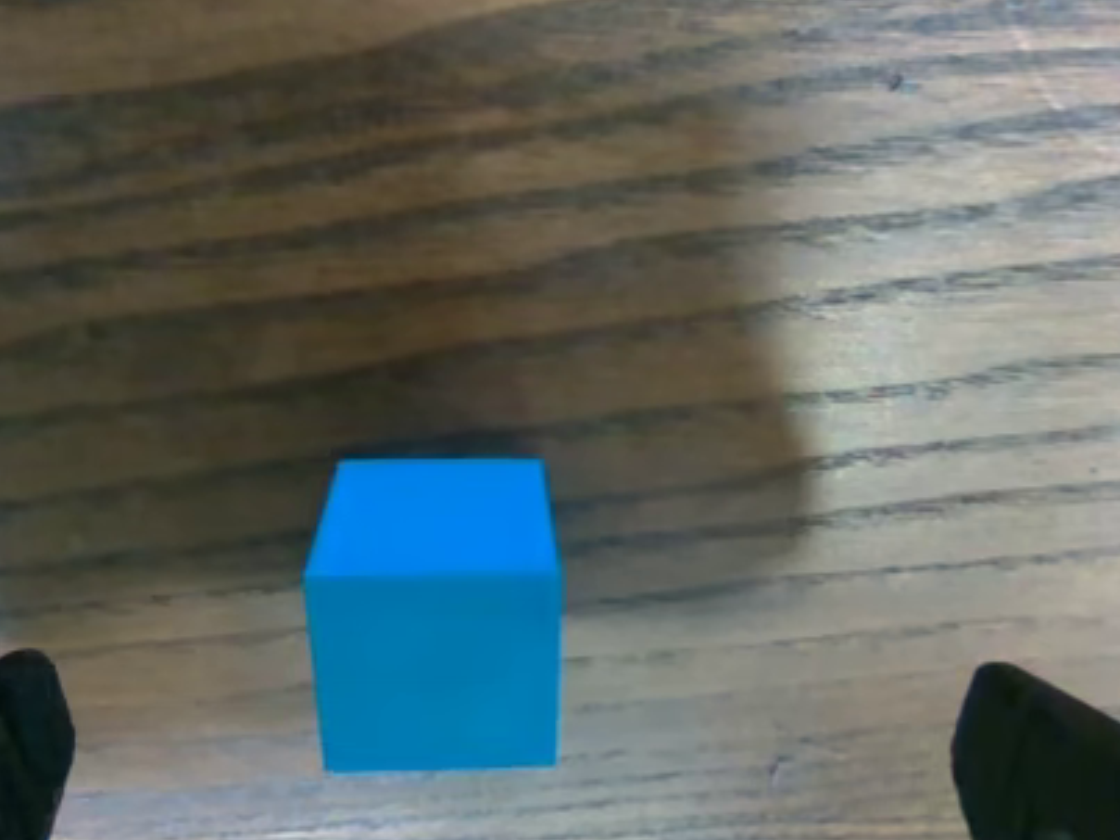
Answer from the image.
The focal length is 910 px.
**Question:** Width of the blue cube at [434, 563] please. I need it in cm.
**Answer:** approx. 2.5 cm

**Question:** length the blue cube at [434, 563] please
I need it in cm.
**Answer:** approx. 3.5 cm

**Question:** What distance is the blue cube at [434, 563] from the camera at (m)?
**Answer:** approx. 0.091 m

